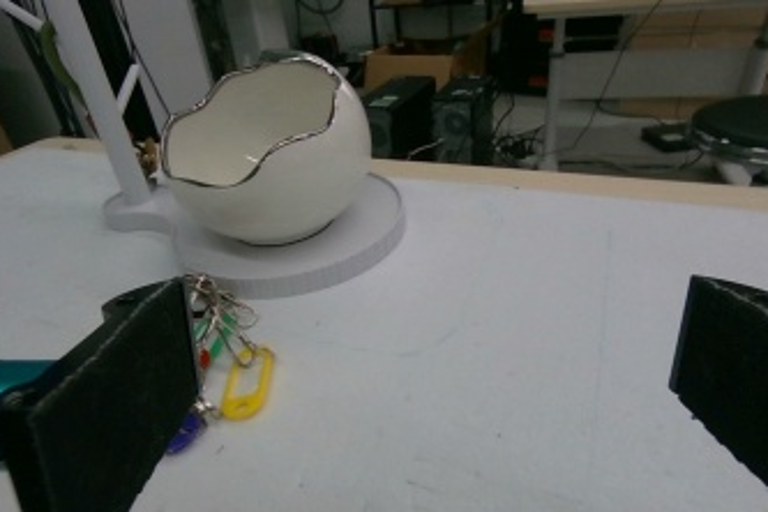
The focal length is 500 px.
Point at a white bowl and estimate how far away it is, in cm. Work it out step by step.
Location: (250, 190)
Endpoints: (193, 215), (353, 91)
Apparent size = √((353 − 193)² + (215 − 91)²) = 202 px
True size ≈ 12.3 cm
Distance = focal length × true size / apparent size = 500 × 12.3 / 202 = 30.4 cm
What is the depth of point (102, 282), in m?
0.34
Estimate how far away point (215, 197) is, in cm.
28.3
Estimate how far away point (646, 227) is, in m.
0.33
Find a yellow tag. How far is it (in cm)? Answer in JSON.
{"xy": [238, 407], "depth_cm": 23.6}
